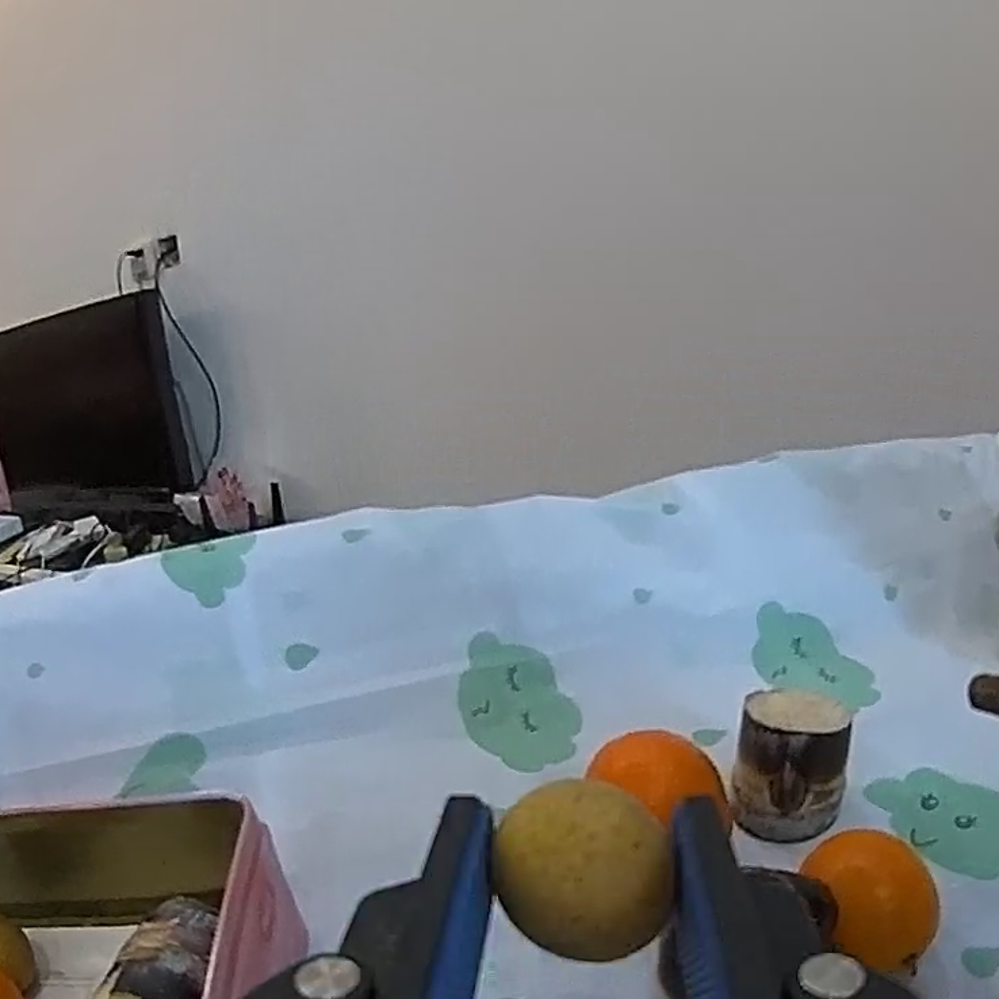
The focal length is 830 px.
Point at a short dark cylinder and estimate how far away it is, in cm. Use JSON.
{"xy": [789, 764], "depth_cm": 23.3}
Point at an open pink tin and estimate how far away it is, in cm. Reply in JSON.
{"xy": [261, 879], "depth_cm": 19.0}
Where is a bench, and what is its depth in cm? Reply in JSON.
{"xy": [363, 635], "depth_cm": 32.5}
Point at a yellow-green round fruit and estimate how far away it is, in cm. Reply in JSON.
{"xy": [582, 865], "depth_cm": 10.5}
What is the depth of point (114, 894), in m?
0.215
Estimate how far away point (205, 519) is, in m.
1.469
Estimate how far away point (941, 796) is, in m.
0.252
